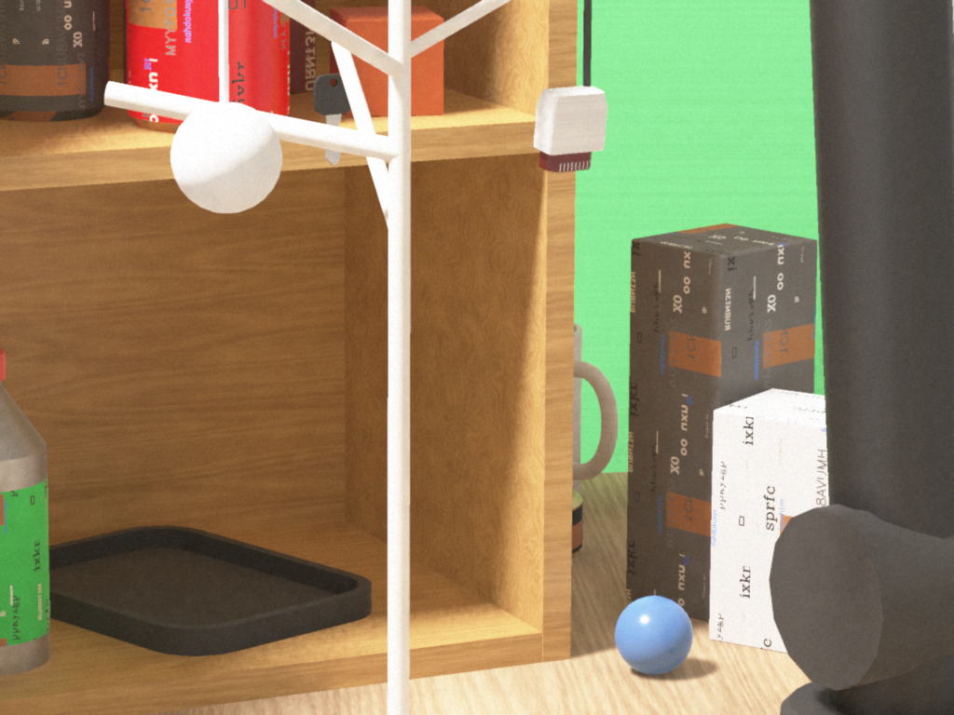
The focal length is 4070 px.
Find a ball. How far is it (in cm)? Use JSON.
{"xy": [654, 635], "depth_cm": 204.8}
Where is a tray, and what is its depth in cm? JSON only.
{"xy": [197, 591], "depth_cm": 214.8}
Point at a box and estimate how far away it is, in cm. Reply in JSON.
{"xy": [698, 362], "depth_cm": 214.3}
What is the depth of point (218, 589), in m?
2.15
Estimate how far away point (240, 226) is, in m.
2.25
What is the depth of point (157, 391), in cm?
224.3
